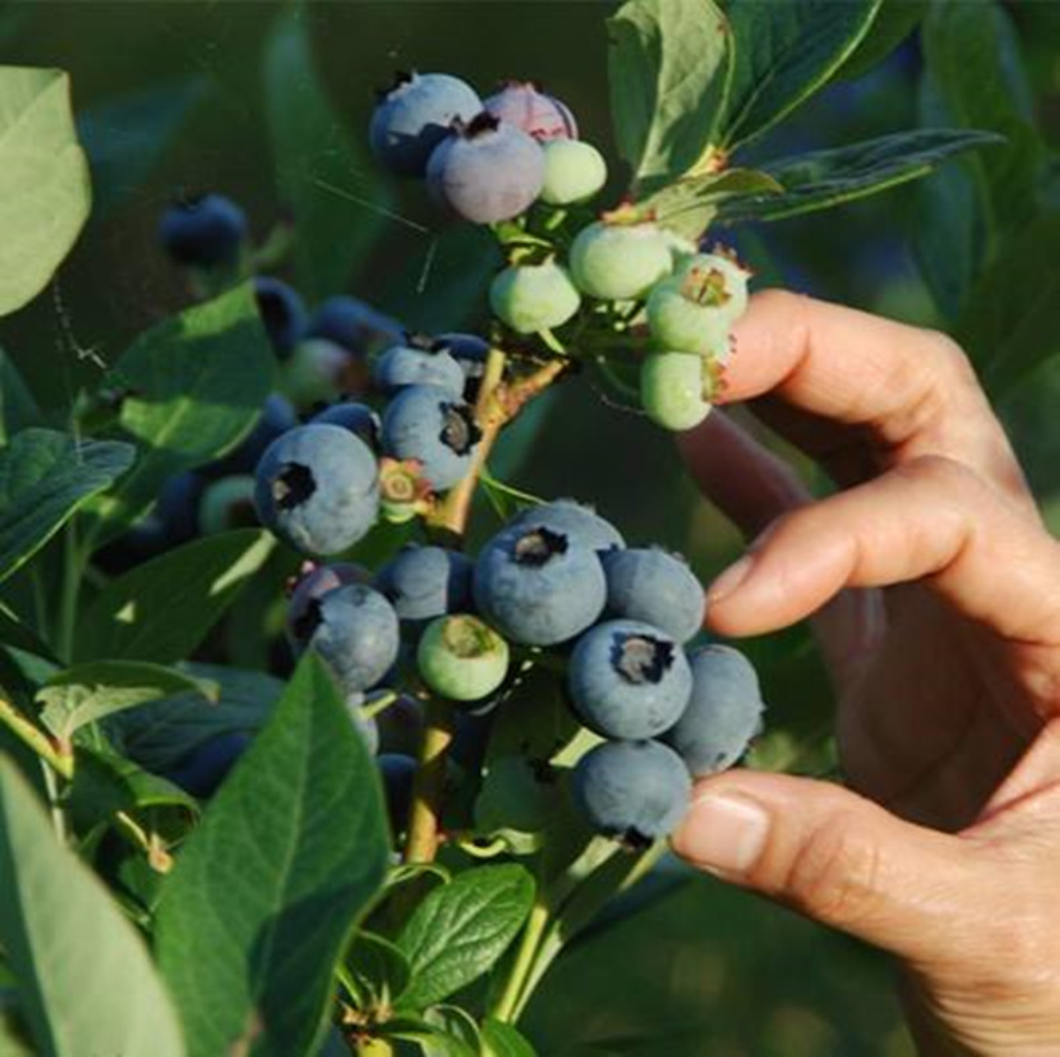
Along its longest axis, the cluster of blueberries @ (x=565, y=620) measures 2.3 inches.
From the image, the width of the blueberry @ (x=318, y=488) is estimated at 0.6 inches.
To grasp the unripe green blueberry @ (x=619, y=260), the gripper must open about 0.5 inches.
